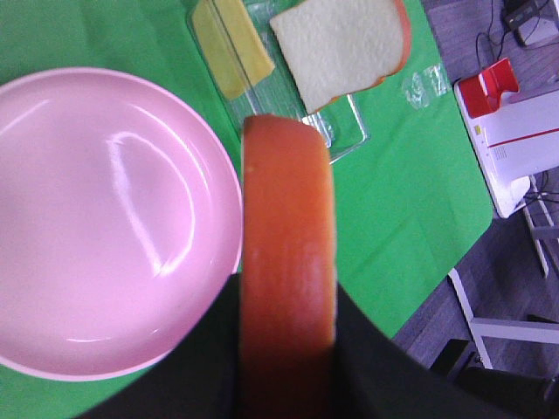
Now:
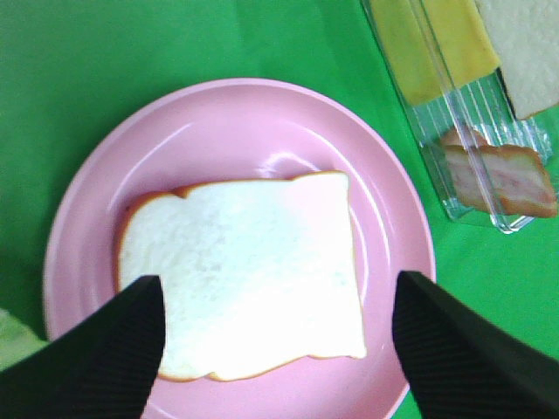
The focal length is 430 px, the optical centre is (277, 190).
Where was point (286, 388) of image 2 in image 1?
[136, 306]
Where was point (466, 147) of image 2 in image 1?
hidden
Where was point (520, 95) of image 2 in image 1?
[307, 97]
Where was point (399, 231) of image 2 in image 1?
[220, 188]
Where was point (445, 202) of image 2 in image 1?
hidden
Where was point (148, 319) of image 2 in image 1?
on the gripper
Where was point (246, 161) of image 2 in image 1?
[95, 134]
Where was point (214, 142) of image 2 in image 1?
[67, 117]
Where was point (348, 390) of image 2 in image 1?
[184, 305]
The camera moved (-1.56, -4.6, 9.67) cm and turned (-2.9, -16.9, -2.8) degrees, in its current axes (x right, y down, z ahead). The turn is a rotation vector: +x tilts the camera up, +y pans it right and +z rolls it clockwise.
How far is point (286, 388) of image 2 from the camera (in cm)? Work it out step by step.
Match in image 1: (136, 306)
Lens distortion: small
Without the rotation = (136, 306) rotated by (2.9, 16.9, 2.8) degrees = (264, 274)
Parallax in y = 274 - 388 = -114 px
Pixels from centre = 274 - 190 = 84 px
Depth = (focal length * move down - pixels from centre * move ahead) / parallax = (430 * (-4.6) - 84 * 9.67) / (-114) = (-1978 - 812.28) / (-114) = -2790.28 / (-114) = 24.5 cm
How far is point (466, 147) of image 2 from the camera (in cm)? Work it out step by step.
Match in image 1: hidden, so can't triangulate
Estimated depth ~ 26.8 cm
